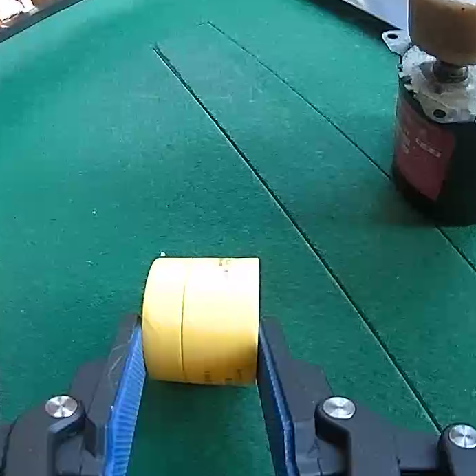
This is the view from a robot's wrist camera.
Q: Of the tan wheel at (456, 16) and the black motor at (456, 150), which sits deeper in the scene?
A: My answer is the black motor.
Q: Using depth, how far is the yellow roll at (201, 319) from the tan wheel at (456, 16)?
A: About 112 millimetres apart.
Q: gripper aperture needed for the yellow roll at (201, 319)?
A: About 32 millimetres across.
